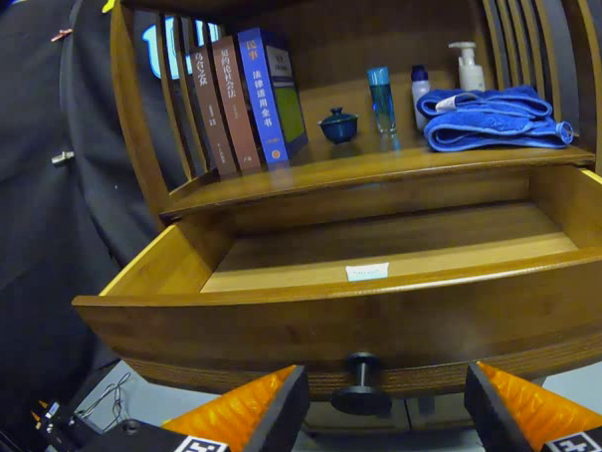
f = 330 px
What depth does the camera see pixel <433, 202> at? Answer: ~44.6 centimeters
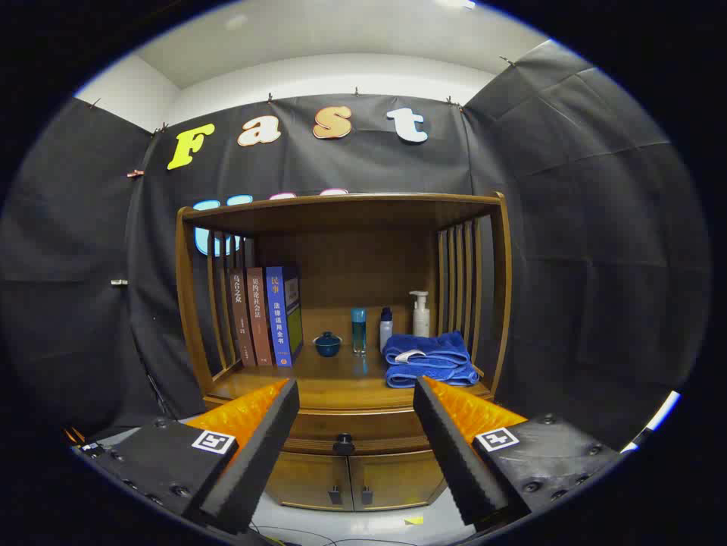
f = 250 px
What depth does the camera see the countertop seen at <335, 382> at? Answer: ~45.7 centimeters
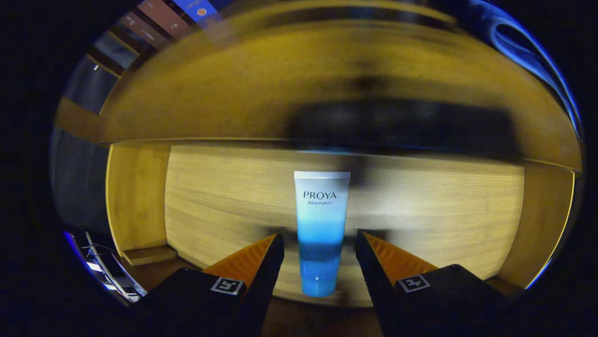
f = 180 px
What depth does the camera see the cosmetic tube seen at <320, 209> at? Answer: ~12.7 centimeters
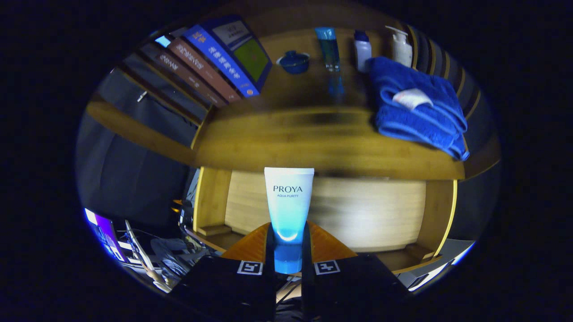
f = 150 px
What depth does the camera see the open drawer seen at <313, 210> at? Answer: ~28.7 centimeters
